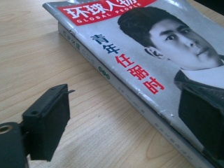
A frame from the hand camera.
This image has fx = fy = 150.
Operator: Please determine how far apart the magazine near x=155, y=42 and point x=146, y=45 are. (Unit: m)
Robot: 0.016 m
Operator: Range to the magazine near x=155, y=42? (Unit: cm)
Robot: 19.1 cm
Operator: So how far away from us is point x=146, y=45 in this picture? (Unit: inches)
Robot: 7.2 in
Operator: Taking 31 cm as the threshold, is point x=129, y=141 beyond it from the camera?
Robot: No
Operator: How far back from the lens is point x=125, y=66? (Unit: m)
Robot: 0.153 m
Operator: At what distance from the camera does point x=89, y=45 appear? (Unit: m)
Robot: 0.163 m
